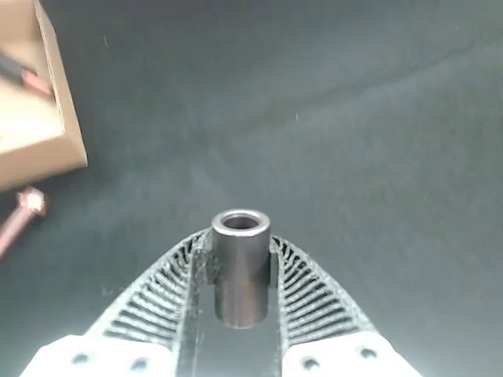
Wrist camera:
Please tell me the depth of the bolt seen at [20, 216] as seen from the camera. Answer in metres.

Its depth is about 0.252m.

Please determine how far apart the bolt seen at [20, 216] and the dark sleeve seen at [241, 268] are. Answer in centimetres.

The distance is about 21.0cm.

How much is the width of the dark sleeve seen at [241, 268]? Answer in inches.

Looks like 0.8in.

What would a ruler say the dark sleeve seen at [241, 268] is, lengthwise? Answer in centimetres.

Estimated 4.1cm.

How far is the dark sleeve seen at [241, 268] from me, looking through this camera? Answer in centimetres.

About 11.4cm.

